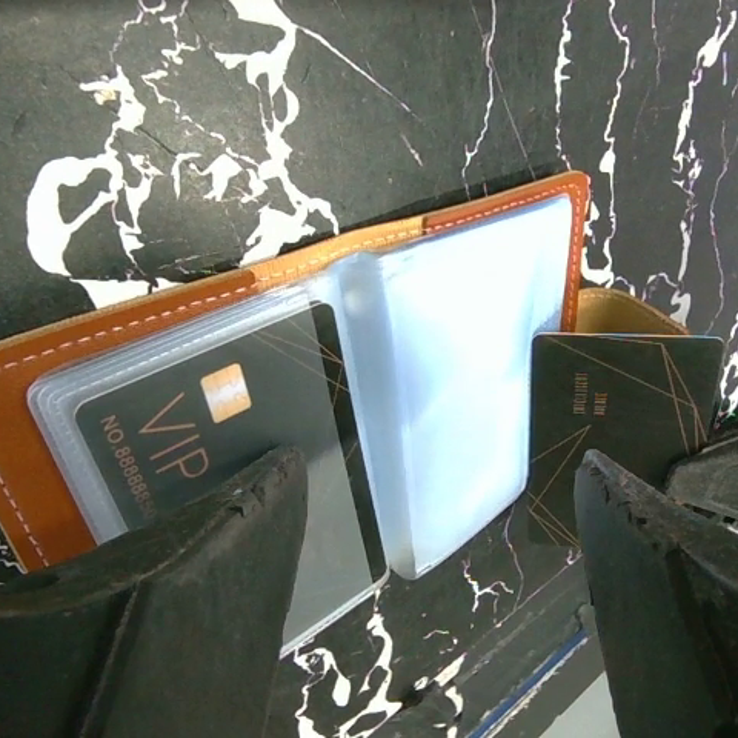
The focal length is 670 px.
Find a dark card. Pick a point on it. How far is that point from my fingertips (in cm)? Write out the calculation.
Where the fingertips would meet: pixel (437, 454), depth ≈ 14.9 cm
Dark card: pixel (624, 388), depth ≈ 19.5 cm
Forward = object depth − fingertip depth = 19.5 − 14.9 = 4.6 cm
Right of the fingertips ≈ 5.4 cm
Down from the fingertips ≈ -1.4 cm
Straight-line distance = √(forward² + right² + down²) = √(4.6² + 5.4² + (-1.4)²) = 7.2 cm
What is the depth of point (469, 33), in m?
0.15
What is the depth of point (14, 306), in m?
0.11
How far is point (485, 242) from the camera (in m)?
0.16
